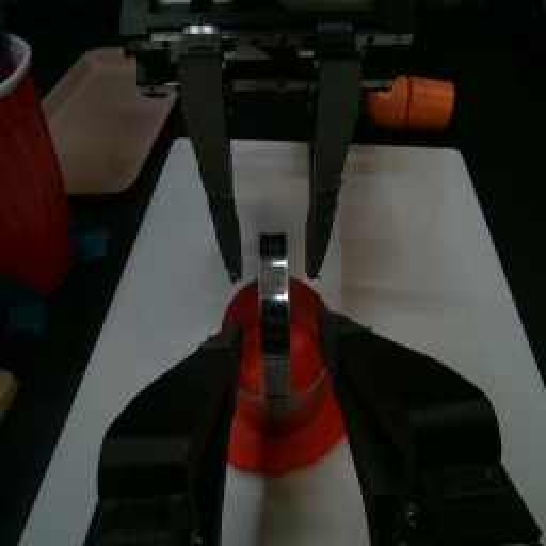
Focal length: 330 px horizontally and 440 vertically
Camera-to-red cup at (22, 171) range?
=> 0.183m
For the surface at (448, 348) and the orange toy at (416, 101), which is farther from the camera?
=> The orange toy at (416, 101)
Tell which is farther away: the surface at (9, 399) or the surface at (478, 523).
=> The surface at (9, 399)
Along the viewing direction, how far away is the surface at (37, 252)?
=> 0.209m
